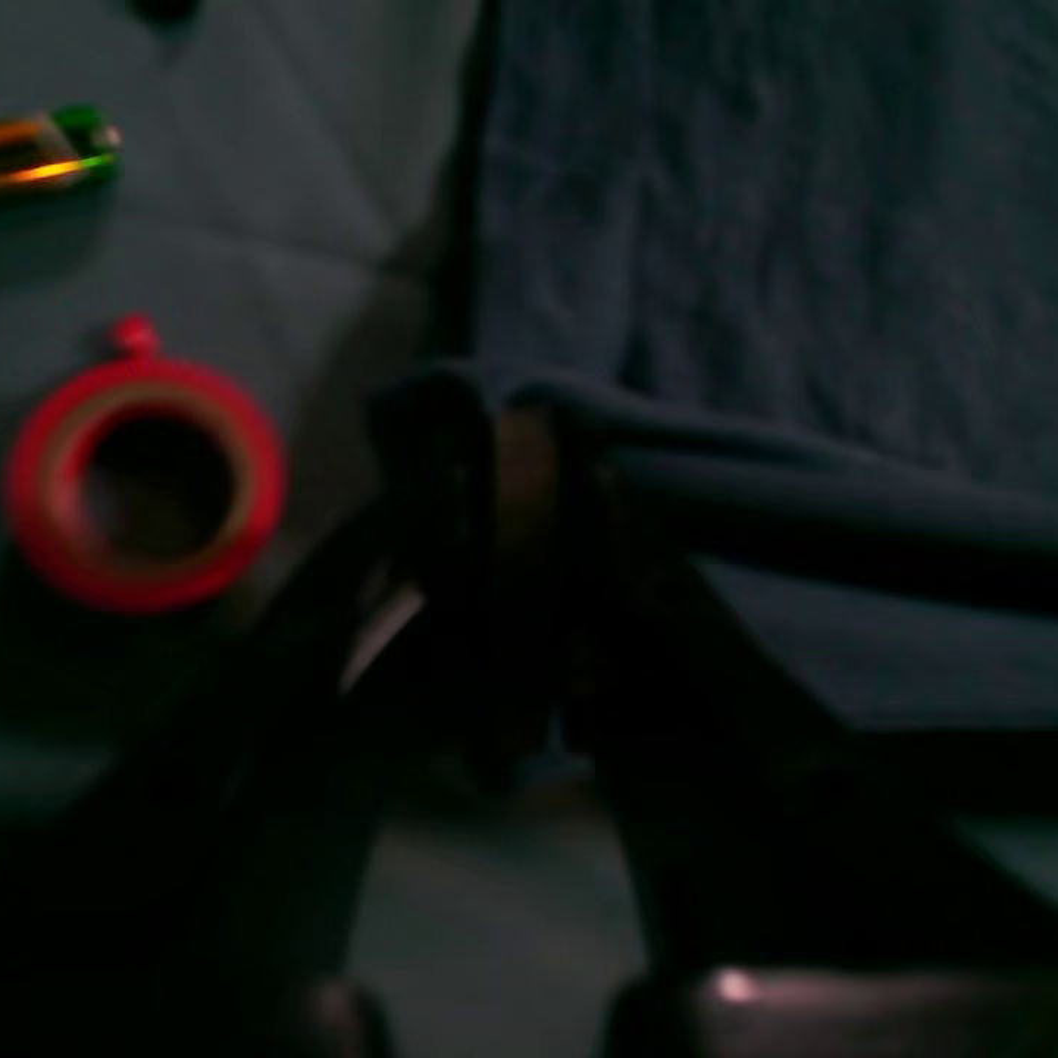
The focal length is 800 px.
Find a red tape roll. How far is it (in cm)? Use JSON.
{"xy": [144, 387], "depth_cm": 14.9}
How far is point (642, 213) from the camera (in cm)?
18.9
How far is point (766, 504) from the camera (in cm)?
17.0
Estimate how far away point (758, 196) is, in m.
0.198
